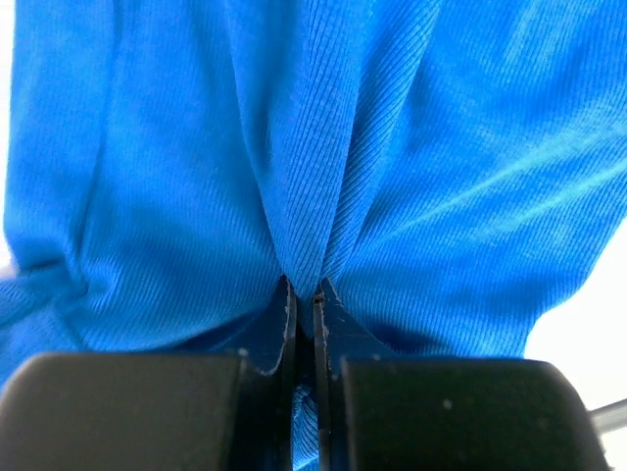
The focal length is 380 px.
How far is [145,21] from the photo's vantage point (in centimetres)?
11.7

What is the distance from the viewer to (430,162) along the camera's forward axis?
0.130 meters

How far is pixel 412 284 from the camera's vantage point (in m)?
0.148

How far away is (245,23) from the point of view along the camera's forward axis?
112 mm

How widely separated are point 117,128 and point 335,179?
0.252 ft

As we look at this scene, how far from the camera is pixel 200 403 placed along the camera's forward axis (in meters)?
0.031

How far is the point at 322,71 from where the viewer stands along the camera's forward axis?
0.109 m

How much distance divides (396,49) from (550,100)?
56mm

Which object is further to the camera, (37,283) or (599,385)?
(599,385)

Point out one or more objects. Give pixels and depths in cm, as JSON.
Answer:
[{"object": "blue cloth", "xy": [393, 176], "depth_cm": 13.2}]

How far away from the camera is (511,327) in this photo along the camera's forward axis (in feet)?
0.498

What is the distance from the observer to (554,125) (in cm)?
12.7

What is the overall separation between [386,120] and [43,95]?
4.41 inches

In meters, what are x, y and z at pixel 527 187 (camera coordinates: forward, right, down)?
(0.137, 0.077, -0.018)

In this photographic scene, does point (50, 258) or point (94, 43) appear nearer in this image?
point (94, 43)

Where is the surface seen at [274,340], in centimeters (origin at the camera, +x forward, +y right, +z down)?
(8.5, -0.9, 2.3)

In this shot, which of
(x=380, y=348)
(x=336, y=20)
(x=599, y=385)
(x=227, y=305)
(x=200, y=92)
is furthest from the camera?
(x=599, y=385)

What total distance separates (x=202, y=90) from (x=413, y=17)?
69 millimetres
